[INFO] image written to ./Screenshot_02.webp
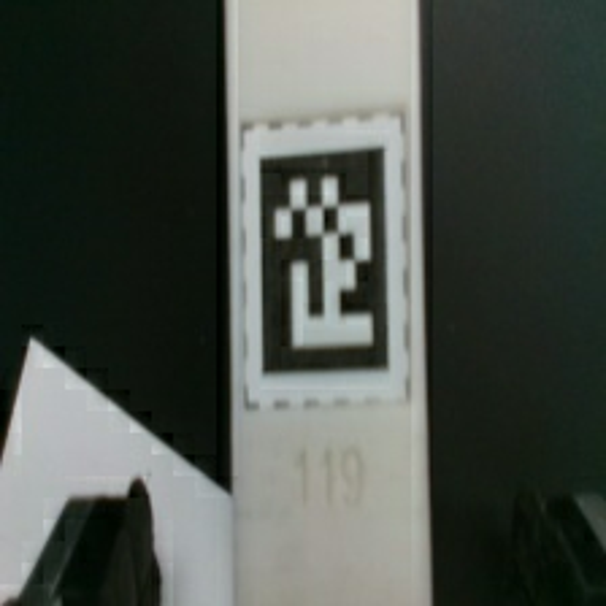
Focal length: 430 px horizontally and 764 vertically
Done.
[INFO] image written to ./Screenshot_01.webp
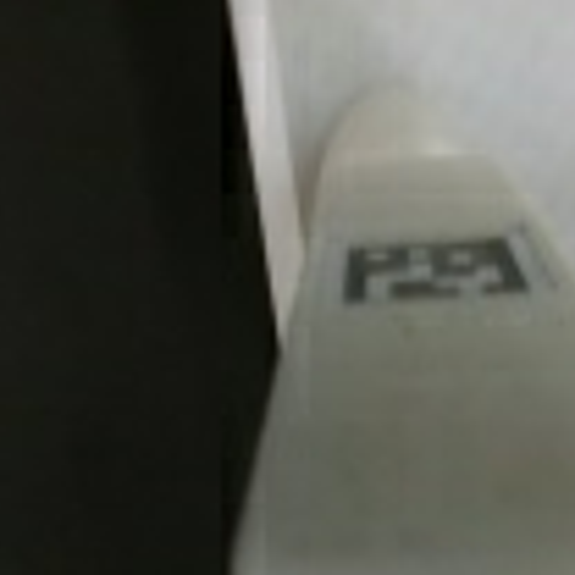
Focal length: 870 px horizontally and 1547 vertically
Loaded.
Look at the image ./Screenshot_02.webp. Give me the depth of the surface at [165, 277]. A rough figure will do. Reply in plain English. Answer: Roughly 104 mm.
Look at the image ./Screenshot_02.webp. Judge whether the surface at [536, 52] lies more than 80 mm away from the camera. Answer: Yep
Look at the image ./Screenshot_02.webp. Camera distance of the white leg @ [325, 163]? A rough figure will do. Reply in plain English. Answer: 68 mm.
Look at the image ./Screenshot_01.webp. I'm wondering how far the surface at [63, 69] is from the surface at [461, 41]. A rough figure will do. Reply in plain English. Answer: About 82 mm, straight-line.
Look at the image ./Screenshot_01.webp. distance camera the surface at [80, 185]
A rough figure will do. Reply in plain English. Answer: That's 189 mm.
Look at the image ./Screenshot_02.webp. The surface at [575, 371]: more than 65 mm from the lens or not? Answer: Yep
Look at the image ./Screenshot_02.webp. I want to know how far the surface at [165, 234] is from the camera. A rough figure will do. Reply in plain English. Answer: That's 104 mm.
